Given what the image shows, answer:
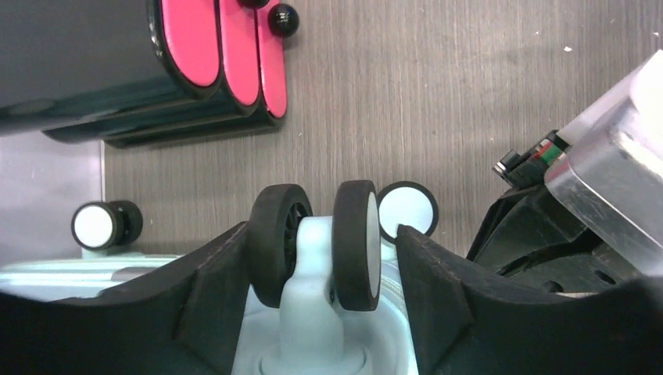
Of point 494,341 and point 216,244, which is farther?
point 216,244

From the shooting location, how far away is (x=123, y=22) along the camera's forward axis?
18.6 centimetres

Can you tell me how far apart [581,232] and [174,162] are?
0.39m

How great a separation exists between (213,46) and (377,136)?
170mm

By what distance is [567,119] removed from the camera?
290mm

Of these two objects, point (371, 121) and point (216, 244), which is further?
point (371, 121)

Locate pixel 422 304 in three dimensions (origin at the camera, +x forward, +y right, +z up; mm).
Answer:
(119, 32, -41)

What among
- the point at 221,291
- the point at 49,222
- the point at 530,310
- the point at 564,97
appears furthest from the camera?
the point at 49,222

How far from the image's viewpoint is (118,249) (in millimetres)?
400

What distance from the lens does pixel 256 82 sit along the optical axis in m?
0.28

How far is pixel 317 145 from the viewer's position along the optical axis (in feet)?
1.15

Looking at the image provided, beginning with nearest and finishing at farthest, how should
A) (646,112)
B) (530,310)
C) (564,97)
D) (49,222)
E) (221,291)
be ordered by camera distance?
(530,310) < (646,112) < (221,291) < (564,97) < (49,222)

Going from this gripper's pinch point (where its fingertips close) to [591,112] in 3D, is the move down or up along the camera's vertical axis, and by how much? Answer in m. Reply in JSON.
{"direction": "up", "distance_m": 0.044}

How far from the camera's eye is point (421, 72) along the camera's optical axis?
32.2 centimetres

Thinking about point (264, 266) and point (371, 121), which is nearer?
point (264, 266)

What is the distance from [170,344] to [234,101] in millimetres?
210

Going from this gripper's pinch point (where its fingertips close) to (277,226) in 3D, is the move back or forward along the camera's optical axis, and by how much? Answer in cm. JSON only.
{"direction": "back", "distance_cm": 2.2}

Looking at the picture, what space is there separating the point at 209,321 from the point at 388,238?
7.86 inches

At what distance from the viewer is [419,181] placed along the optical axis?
1.063ft

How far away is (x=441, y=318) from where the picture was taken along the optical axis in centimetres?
9.9

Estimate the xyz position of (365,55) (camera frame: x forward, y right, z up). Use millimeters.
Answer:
(335, 34, 132)

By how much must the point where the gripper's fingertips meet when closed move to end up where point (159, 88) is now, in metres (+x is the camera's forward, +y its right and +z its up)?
(0.058, -0.103, 0.080)

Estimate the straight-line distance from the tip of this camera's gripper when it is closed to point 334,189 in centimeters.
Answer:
19.7

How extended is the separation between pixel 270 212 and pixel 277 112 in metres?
0.21

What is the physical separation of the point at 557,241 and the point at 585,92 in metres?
0.22

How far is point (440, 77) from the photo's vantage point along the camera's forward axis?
317 millimetres

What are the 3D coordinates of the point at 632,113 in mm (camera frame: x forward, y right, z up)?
(77, 70, 17)
